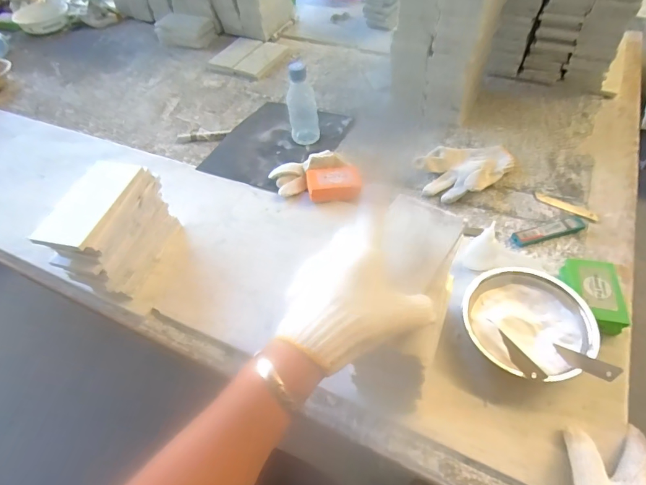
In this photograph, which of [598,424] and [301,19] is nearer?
[598,424]

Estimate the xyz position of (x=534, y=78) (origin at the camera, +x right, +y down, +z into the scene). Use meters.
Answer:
(0.472, -0.364, 0.883)

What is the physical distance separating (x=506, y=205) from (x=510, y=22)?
414 mm

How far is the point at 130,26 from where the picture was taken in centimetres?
123.9

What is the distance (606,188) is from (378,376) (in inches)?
20.90

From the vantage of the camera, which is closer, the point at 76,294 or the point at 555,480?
the point at 555,480

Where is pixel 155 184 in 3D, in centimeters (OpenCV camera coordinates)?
(-25.4, -8.7, 59.9)

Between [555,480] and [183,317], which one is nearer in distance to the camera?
[555,480]

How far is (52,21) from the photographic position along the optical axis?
1183mm

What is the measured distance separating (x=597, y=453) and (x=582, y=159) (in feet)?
1.730

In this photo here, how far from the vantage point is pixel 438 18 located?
68.4 centimetres

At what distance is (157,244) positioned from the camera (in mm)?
632

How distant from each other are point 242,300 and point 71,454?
1.016 meters

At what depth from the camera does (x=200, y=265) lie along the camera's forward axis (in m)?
0.632

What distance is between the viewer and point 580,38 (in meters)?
0.789

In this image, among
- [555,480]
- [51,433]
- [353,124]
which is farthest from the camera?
[51,433]

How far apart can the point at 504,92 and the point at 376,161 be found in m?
0.360

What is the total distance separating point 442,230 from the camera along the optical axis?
387mm

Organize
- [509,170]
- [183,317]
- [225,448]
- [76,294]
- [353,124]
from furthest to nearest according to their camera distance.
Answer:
[353,124], [509,170], [76,294], [183,317], [225,448]

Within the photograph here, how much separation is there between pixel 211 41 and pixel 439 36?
27.42 inches

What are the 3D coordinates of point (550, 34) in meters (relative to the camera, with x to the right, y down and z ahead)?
(0.467, -0.426, 0.814)

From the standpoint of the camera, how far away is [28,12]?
4.064ft

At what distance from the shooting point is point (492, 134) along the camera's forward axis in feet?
2.589
